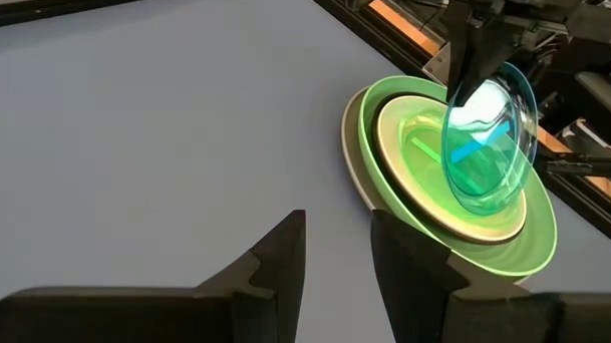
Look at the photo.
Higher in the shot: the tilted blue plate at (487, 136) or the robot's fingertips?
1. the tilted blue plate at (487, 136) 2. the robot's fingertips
1.
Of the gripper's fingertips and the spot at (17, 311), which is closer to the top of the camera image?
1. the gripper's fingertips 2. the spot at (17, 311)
1.
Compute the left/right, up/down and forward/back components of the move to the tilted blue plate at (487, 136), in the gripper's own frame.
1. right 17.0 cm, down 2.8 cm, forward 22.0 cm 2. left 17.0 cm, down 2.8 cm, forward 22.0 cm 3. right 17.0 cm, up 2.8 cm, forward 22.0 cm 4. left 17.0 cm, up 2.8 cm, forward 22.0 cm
1.
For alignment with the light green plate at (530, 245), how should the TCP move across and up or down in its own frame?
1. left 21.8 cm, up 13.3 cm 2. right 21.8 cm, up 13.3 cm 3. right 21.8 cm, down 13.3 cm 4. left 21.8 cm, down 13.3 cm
3.
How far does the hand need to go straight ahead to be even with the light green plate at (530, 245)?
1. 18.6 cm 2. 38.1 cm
1.
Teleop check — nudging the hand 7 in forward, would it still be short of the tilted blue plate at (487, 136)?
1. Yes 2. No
1.
